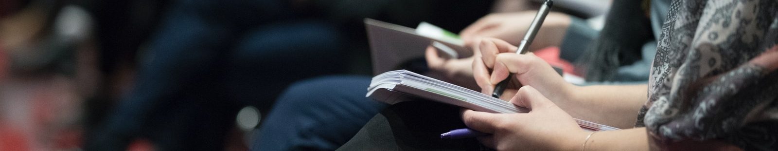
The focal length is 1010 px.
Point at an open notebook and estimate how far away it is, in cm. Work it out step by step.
Position in the image: (446, 93)
Opposite edges: (371, 82), (616, 128)
Size in the image = sqrt((616 - 371)**2 + (128 - 82)**2) = 249 px
True size ~ 25.0 cm
Depth = focal length * true size / size in the image = 1010 * 25.0 / 249 = 101.4 cm
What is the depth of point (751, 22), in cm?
87.8
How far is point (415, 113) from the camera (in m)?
1.050
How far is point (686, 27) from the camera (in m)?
0.924
